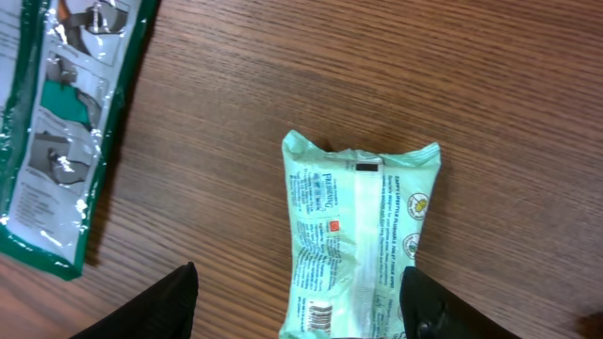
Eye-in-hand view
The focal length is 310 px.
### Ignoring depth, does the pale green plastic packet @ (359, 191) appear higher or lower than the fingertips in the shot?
Higher.

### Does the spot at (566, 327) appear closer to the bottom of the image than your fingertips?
Yes.

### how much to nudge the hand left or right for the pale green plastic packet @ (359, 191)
2.9 centimetres to the right.

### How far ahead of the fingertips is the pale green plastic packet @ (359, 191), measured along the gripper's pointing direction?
5.6 centimetres.

